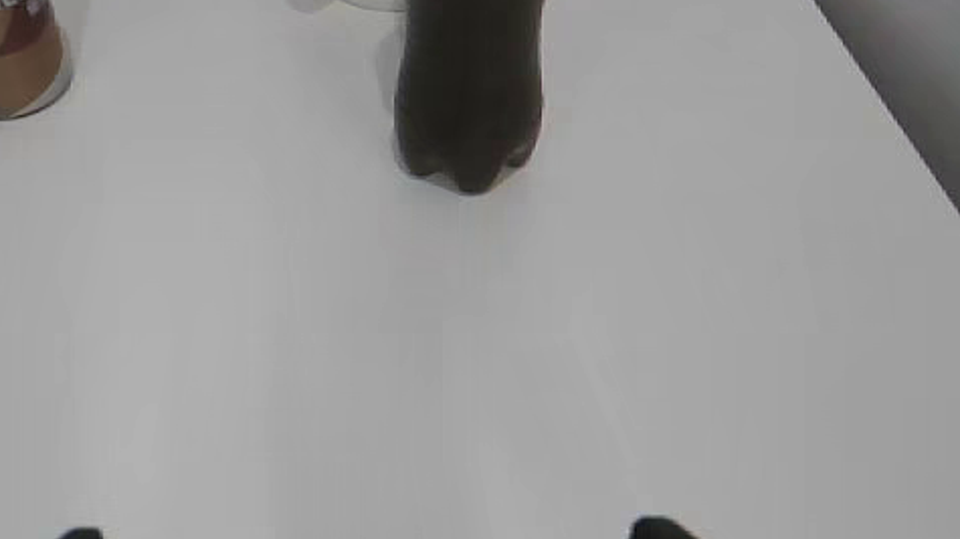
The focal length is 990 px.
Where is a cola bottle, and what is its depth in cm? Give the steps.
Pixel: (469, 91)
Opposite edges: (402, 65), (540, 70)
Size in pixels = sqrt((540 - 402)^2 + (70 - 65)^2) = 138 px
Actual size: about 5.2 cm
Depth = focal length * actual size / size in pixels = 990 * 5.2 / 138 = 37.3 cm
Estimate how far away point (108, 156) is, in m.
0.428
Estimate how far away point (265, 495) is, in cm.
32.8
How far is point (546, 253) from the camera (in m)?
0.391
